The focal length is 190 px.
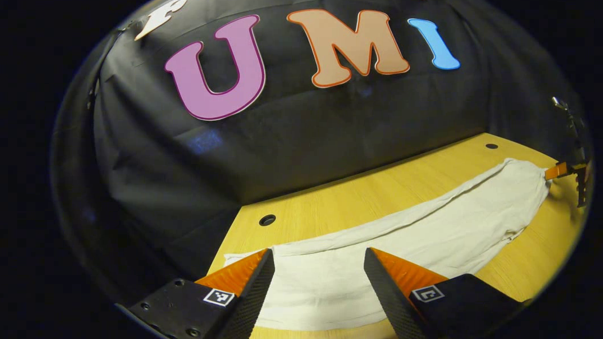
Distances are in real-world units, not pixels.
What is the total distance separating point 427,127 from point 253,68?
56.9 centimetres

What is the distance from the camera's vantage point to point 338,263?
26.7 cm

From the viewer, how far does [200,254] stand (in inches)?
23.37

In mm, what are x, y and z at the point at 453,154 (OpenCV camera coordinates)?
(526, -67, 476)

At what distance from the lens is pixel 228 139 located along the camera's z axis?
48.5 cm

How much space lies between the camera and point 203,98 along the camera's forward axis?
0.42 meters

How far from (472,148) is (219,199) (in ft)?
3.10

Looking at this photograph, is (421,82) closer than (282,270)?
No

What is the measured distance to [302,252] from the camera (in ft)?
1.06

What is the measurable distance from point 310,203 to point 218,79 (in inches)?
18.52

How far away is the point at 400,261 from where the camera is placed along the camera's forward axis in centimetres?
9.8

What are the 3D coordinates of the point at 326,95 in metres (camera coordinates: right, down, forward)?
(0.063, -0.221, 0.444)

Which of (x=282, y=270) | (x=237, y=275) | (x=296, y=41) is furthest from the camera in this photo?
(x=296, y=41)

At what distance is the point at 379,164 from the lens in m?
0.55

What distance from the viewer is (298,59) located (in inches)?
15.36

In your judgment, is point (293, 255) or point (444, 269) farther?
point (293, 255)

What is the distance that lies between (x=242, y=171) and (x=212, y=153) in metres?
0.11

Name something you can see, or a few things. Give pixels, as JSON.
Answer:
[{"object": "trousers", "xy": [388, 250]}]
